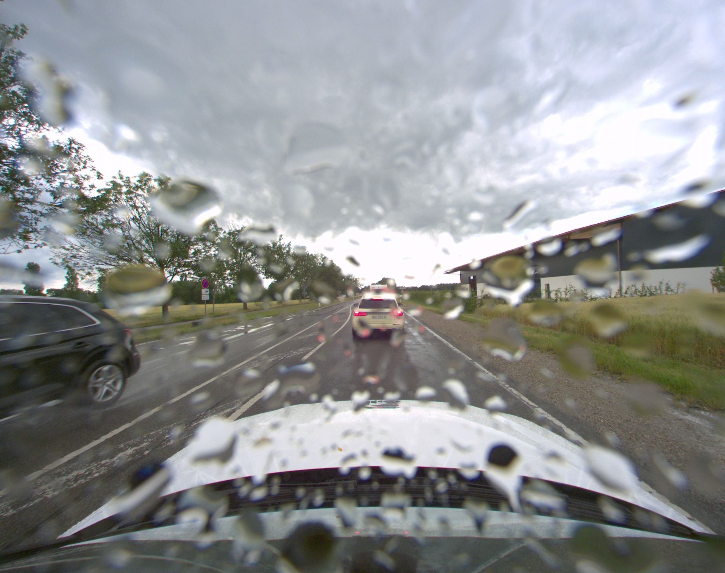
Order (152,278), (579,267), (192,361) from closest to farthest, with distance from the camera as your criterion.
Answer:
(192,361), (152,278), (579,267)

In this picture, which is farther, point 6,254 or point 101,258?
point 101,258

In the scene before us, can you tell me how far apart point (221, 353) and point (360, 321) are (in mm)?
4048

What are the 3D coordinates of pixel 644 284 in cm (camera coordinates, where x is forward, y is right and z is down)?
(2689, 2733, -15)

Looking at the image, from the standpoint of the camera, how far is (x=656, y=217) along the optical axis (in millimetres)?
26928

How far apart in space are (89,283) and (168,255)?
517cm

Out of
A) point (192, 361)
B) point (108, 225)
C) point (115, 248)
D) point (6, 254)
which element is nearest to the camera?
point (192, 361)

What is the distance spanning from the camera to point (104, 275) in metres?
20.9

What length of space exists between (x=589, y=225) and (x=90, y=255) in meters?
42.2

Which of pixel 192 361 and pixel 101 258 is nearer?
pixel 192 361

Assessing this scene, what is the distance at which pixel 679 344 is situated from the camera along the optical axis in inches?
260

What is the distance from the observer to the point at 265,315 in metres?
27.1

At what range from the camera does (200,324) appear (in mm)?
18163

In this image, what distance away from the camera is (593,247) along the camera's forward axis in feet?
102

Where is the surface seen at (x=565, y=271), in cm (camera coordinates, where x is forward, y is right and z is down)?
(3599, 2605, -185)

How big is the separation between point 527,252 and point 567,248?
9.86 m

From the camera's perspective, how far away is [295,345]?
857 cm

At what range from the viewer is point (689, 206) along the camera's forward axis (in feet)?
87.8

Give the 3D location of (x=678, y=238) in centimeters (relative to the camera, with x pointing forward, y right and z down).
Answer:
(2679, 3050, -459)

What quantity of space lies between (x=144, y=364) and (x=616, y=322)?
1200 cm

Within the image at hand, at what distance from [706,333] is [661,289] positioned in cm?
2255

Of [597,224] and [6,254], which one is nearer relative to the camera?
[6,254]

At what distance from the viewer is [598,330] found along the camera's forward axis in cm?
934
